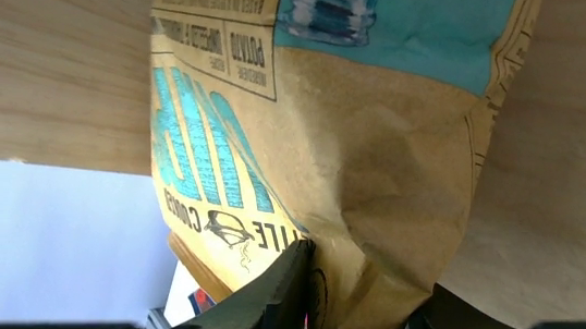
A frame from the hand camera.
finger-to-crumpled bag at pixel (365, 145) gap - 6.5 cm
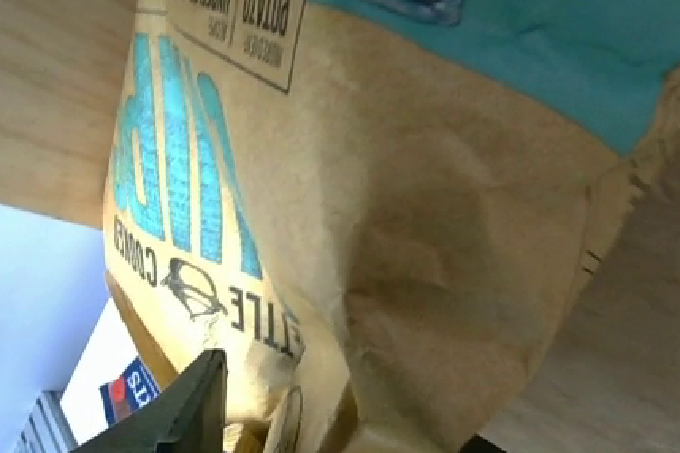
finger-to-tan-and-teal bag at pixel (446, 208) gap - 7.4 cm
